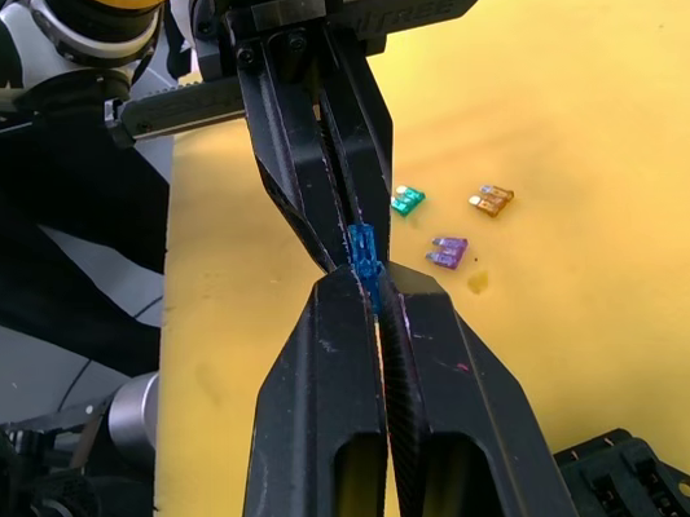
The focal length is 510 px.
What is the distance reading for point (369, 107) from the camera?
4.96 inches

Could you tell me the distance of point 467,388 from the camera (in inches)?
2.56

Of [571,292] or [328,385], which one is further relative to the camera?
[571,292]

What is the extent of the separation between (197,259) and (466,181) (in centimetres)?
18.2

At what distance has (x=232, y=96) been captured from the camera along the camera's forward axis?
0.490 feet

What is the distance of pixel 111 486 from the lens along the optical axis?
14.47 inches

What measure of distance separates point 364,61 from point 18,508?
318mm

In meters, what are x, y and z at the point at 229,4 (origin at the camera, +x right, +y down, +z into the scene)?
(-0.029, -0.064, 0.123)

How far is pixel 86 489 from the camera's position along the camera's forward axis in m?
0.349

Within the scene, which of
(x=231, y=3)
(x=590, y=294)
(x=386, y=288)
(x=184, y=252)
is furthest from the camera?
(x=184, y=252)

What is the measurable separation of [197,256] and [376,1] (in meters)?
0.242

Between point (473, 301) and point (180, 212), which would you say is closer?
point (473, 301)

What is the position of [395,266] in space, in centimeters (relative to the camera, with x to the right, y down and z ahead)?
(0.9, 0.2, 9.8)

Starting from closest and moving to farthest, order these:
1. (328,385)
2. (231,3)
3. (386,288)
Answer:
(328,385), (386,288), (231,3)

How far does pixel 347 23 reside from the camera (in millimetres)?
139

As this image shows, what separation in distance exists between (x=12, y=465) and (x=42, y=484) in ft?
0.111

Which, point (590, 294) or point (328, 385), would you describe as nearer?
point (328, 385)

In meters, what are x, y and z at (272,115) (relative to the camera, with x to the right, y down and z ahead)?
(-0.018, -0.035, 0.123)

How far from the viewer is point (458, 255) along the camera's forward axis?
0.901 ft

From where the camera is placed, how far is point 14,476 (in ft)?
0.976

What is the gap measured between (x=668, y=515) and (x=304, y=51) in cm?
18.6

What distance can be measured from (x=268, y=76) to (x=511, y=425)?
10.1 centimetres

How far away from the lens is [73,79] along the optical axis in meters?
0.290
